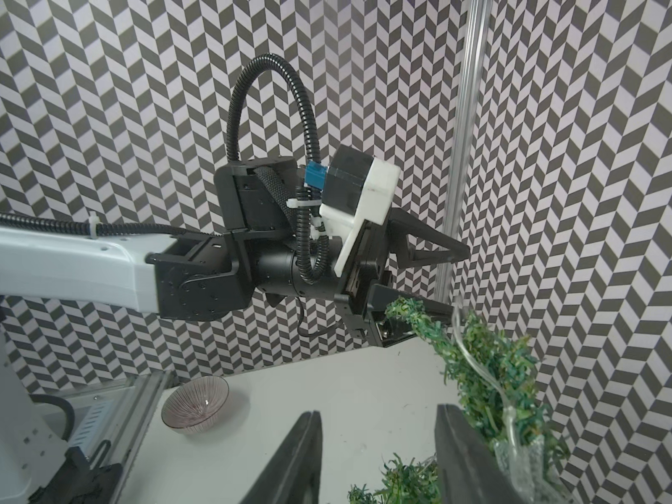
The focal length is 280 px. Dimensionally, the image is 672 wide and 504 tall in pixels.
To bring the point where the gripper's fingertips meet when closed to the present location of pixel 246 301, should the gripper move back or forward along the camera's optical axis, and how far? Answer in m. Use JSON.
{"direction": "forward", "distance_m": 0.179}

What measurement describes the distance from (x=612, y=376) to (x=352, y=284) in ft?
1.372

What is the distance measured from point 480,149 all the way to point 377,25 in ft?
1.025

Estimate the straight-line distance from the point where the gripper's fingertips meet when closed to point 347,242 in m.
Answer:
0.134

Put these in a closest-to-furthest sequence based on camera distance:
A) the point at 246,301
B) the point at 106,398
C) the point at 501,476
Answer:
the point at 501,476 → the point at 246,301 → the point at 106,398

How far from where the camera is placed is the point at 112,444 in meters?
0.575

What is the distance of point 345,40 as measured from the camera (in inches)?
21.61

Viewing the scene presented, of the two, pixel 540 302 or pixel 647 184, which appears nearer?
pixel 647 184

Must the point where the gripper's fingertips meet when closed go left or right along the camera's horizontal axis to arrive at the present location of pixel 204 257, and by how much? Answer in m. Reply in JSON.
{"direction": "left", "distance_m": 0.126}

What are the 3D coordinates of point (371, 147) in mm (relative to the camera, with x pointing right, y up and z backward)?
(84, 219, -639)

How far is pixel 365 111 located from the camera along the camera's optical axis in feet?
1.986

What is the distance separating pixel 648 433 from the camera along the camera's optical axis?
0.329 metres

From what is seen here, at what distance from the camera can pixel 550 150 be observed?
1.444 feet

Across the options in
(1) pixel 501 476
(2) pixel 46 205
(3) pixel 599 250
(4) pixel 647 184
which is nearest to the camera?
(1) pixel 501 476

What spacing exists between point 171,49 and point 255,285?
0.460 metres

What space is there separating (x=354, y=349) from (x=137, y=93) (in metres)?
0.712

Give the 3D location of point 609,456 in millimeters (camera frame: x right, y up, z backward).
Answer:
(392, -274, -377)

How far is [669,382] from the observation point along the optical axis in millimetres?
307

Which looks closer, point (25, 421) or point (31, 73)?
point (25, 421)

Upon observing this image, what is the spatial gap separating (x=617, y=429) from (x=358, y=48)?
72.0 cm

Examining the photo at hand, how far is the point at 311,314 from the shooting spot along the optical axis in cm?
74.8

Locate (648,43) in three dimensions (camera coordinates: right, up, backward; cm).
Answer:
(36.1, 22.5, -31.0)

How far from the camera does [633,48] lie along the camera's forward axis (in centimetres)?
32.5

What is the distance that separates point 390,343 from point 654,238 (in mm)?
351

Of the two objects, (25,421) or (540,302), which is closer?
(25,421)

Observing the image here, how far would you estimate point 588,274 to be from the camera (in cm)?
39.1

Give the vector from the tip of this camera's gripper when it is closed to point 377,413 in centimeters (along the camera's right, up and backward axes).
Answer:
(8.6, -27.3, -50.7)
